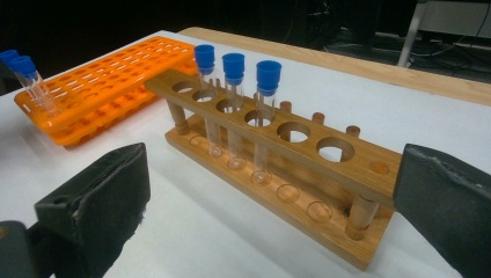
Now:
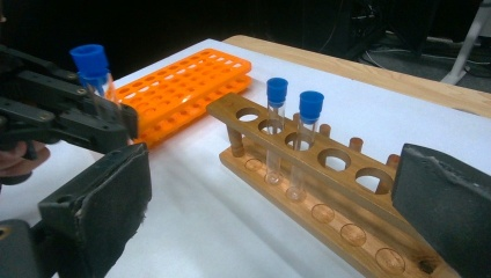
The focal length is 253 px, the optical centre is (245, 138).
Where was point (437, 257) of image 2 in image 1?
[359, 204]
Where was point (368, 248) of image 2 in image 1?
[301, 203]
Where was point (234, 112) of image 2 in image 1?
[171, 86]
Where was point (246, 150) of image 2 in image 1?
[190, 127]
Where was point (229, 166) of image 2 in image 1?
[175, 144]
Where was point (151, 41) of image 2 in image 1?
[105, 37]
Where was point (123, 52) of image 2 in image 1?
[74, 49]
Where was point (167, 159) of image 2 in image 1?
[114, 143]
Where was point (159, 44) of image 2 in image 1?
[114, 41]
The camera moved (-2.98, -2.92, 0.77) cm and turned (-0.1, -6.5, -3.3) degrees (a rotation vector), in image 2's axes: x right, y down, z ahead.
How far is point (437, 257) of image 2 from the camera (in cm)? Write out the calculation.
In image 1: (359, 204)
Lens distortion: small
Corrected for the turn = (359, 204) rotated by (0.1, 6.5, 3.3) degrees = (391, 215)
Disparity in x = 391 - 437 = -46 px
Pixels from centre = 391 - 245 = 146 px
Depth = (focal length × move right - pixels from centre × move ahead) / disparity = (253 × (-2.98) - 146 × 0.77) / (-46) = (-753.94 - 112.42) / (-46) = -866.36 / (-46) = 18.8 cm
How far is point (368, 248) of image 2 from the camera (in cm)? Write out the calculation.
In image 1: (301, 203)
Lens distortion: small
Corrected for the turn = (301, 203) rotated by (0.1, 6.5, 3.3) degrees = (328, 209)
Disparity in x = 328 - 368 = -40 px
Pixels from centre = 328 - 245 = 83 px
Depth = (focal length × move right - pixels from centre × move ahead) / disparity = (253 × (-2.98) - 83 × 0.77) / (-40) = (-753.94 - 63.91) / (-40) = -817.85 / (-40) = 20.4 cm
